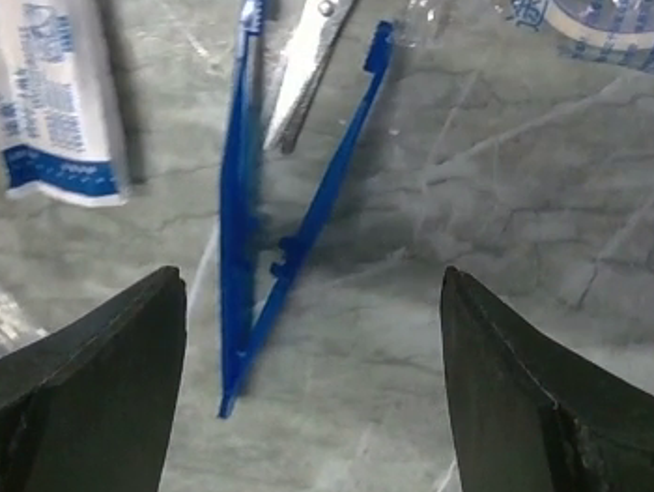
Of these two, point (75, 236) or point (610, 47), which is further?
point (75, 236)

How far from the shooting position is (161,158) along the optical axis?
16.1 centimetres

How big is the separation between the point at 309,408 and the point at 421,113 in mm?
85

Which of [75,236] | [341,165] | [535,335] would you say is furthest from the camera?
[75,236]

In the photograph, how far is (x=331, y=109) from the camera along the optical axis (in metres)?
0.14

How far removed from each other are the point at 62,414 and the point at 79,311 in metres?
0.11

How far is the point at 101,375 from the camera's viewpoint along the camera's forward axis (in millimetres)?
99

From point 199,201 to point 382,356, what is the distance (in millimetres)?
56

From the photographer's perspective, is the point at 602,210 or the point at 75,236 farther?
the point at 75,236

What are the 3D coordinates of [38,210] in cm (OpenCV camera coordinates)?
(-7.0, -0.9, 17.8)

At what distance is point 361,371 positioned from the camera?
17.8 cm

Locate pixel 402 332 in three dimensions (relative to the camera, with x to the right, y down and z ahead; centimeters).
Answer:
(1.7, 1.9, 16.9)

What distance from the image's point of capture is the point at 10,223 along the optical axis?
18.2 cm

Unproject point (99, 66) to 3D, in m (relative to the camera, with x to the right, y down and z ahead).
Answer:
(-0.046, -0.036, 0.147)

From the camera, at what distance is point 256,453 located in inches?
7.96

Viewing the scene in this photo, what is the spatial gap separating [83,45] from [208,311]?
69mm

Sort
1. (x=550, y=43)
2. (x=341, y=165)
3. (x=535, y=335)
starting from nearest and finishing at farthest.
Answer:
(x=535, y=335) < (x=550, y=43) < (x=341, y=165)

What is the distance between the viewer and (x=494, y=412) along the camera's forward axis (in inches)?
3.86

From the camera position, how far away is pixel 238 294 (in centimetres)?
17.3

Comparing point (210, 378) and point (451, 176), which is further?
point (210, 378)

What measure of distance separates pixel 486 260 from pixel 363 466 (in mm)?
72

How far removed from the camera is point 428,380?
175 mm

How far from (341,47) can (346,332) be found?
68 mm
